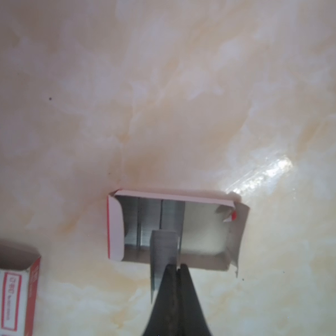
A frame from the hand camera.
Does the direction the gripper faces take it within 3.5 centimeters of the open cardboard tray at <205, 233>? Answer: yes
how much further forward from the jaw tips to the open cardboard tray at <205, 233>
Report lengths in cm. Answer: 2.4 centimeters
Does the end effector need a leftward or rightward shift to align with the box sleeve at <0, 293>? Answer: left
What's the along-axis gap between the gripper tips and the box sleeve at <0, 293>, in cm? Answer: 0.9 centimeters
